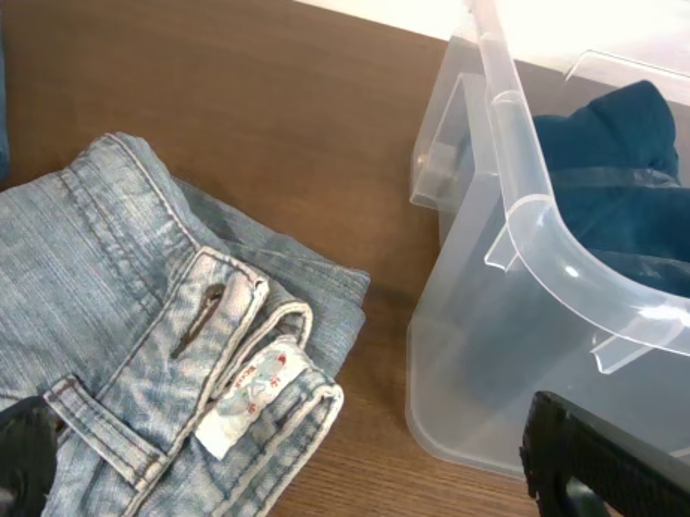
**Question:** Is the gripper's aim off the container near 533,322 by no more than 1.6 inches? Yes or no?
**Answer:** no

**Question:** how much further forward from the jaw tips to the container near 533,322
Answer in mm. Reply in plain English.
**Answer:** The axial distance from the jaws to the container near 533,322 is 52 millimeters.

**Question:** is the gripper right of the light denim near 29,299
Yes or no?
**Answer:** yes

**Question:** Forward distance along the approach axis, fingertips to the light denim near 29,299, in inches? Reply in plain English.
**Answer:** For the fingertips to be even with the light denim near 29,299, the arm must advance 3.6 inches.

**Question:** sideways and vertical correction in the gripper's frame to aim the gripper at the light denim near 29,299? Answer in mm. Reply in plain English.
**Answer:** The in-plane displacement from the gripper axis to the light denim near 29,299 amounts to 104 millimeters left and 30 millimeters down.

